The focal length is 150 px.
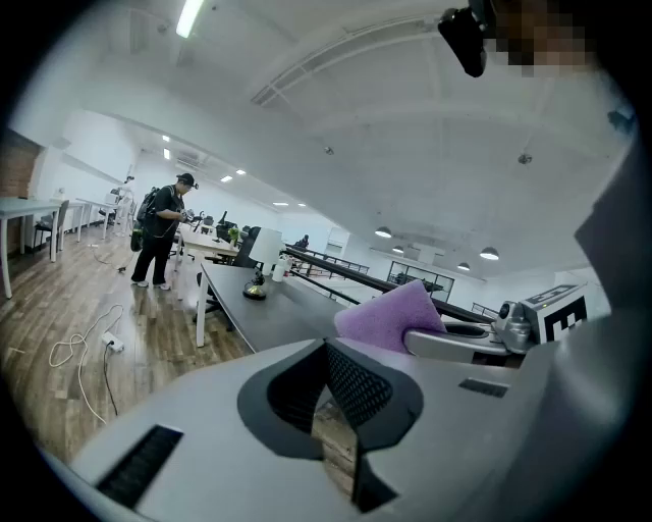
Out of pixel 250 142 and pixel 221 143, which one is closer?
pixel 221 143

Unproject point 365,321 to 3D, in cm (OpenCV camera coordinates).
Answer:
(4.5, 7.1, 16.8)

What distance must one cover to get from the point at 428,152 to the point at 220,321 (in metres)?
4.239

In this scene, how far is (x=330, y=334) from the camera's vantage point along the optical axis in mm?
665

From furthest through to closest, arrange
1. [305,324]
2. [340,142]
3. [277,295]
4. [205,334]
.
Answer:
1. [340,142]
2. [205,334]
3. [277,295]
4. [305,324]

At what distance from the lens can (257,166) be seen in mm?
2550

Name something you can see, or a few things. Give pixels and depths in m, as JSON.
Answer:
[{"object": "cloth", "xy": [392, 313], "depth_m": 0.160}]

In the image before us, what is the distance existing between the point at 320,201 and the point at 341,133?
181.3cm

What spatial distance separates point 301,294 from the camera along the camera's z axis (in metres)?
1.106

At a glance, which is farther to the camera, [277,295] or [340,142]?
[340,142]

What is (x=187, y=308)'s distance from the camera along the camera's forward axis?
1413mm

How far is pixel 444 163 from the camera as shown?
2.286 meters

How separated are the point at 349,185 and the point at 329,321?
173.71 inches

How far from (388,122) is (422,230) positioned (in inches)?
166.58

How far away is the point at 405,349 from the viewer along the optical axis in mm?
147

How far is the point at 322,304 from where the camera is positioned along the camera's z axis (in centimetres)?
104.2

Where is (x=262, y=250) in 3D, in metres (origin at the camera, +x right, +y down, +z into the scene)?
(-0.311, -0.050, 0.721)

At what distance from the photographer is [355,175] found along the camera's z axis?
3.799 m
